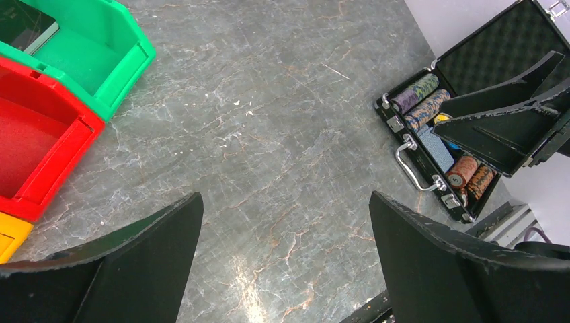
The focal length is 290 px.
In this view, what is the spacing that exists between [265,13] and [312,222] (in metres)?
0.393

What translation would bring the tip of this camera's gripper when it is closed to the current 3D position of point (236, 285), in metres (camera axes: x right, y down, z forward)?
(-0.064, 0.133, 0.209)

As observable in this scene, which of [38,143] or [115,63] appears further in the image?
[115,63]

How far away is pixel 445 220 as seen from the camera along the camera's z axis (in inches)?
22.42

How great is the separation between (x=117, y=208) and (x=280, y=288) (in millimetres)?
222

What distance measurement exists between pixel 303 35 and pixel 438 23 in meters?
0.441

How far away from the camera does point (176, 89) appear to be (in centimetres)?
41.2

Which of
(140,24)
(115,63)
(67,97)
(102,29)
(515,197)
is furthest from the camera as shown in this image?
(515,197)

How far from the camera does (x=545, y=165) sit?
65.5 cm

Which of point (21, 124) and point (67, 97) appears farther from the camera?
point (21, 124)

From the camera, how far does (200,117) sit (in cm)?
41.4

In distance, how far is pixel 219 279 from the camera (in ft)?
1.156

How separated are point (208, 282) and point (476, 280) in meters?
0.334

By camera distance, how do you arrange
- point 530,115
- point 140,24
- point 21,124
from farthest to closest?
point 140,24 > point 21,124 > point 530,115

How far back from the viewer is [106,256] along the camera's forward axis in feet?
0.236

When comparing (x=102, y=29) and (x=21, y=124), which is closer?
(x=21, y=124)

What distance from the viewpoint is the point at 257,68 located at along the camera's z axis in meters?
0.489

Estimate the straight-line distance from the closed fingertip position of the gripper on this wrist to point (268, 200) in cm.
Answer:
27.1

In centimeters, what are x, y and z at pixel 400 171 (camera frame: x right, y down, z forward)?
(21.3, 1.7, 55.8)

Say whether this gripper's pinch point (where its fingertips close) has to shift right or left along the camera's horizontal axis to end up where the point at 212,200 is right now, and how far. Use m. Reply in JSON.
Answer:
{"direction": "left", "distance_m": 0.099}

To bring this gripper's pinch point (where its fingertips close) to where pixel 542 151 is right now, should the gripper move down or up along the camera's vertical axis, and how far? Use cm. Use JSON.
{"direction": "up", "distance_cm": 2.8}

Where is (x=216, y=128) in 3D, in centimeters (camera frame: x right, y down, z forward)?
(-10.5, -5.0, 41.9)

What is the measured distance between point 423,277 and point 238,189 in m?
0.331

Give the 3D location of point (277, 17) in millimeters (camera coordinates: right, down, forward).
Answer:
(-23, -279, 555)

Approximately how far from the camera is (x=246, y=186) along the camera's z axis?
0.409 m

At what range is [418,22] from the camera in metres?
0.809

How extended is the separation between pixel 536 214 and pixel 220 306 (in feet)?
2.597
